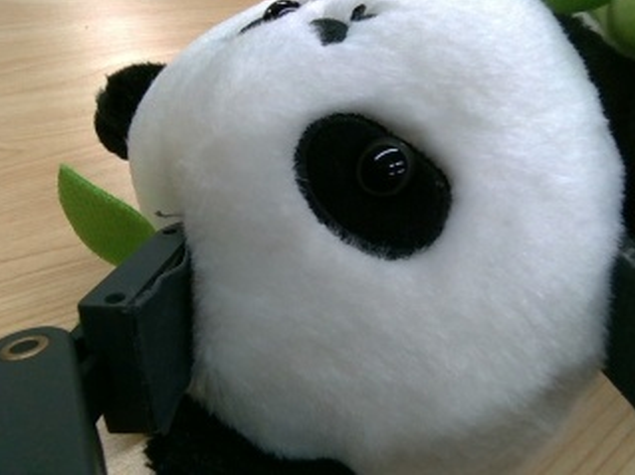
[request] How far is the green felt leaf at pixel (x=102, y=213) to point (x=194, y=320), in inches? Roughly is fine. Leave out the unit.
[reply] 2
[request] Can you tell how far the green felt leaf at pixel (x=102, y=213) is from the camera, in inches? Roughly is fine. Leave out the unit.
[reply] 4
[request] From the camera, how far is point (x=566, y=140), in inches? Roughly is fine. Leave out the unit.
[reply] 3
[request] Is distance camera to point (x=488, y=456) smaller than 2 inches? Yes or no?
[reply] no
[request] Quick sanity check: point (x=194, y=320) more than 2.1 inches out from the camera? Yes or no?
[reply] yes
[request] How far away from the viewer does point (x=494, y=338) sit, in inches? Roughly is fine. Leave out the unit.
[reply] 3
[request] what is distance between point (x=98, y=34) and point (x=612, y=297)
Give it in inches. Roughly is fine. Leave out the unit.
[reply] 12
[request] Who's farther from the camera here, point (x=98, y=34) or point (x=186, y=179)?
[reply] point (x=98, y=34)
